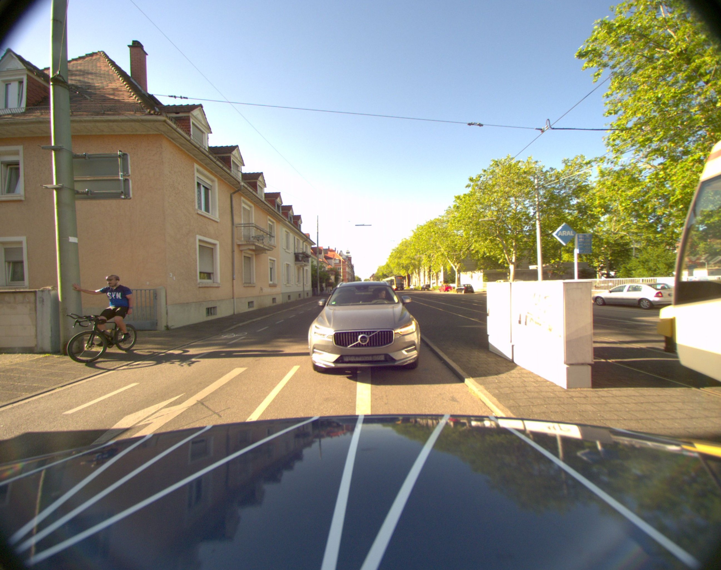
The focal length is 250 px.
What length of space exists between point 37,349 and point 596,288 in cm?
3156

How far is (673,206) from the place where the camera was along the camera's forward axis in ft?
10.3

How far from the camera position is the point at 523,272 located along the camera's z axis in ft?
143

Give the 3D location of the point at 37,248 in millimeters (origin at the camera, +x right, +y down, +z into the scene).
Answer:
(-11812, -1423, 9228)

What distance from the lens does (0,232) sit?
30.3 feet

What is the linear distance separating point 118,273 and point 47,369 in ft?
16.5

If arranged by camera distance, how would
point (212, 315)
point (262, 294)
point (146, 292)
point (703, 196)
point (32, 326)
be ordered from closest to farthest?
point (703, 196) < point (32, 326) < point (146, 292) < point (212, 315) < point (262, 294)

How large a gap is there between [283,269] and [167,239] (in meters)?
13.3

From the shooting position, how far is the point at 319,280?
127 feet

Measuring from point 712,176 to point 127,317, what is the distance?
1031 cm

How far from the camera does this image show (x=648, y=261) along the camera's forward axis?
3.48m

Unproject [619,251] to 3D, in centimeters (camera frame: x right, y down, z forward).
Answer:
(4290, -607, 4220)

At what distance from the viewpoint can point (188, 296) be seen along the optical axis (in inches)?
413

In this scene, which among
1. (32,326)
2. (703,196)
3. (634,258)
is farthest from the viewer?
(634,258)

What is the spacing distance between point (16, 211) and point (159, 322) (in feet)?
21.9

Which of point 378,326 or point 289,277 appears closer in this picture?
point 378,326

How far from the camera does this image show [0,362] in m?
5.65

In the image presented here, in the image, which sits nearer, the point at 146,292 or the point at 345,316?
the point at 345,316

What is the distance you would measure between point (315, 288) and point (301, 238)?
435 inches

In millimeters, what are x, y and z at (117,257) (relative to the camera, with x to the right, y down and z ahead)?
(-8883, -1119, 9214)

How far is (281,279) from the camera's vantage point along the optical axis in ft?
73.1

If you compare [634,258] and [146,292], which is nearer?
[146,292]

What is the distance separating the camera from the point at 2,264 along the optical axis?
942 centimetres
